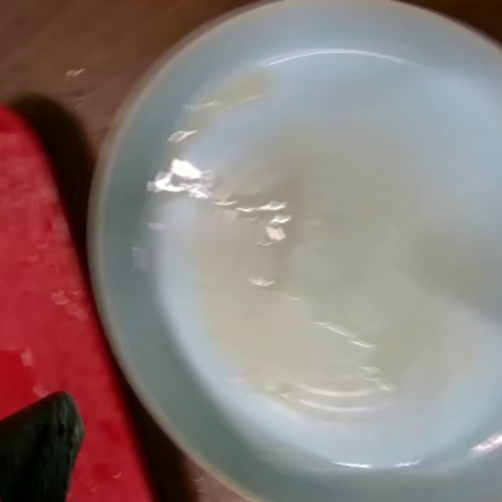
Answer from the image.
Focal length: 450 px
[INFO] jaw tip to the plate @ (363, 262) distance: 84 mm
